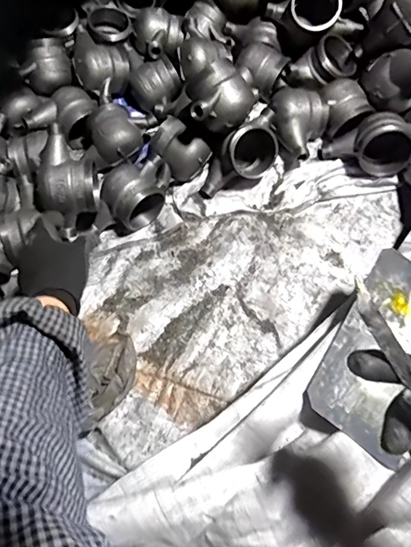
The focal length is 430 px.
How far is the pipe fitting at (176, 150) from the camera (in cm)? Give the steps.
Endpoints: (156, 132), (201, 171)
Physical span ≈ 9.5 cm
Span in the image = √((201 − 156)² + (171 − 132)²) = 60 px
Distance = focal length × physical span / span in the image = 430 × 9.5 / 60 = 68.1 cm
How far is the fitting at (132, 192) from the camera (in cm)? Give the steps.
Endpoints: (113, 168), (150, 223)
Physical span ≈ 10.6 cm
Span in the image = √((150 − 113)² + (223 − 168)²) = 66 px
Distance = focal length × physical span / span in the image = 430 × 10.6 / 66 = 69.1 cm
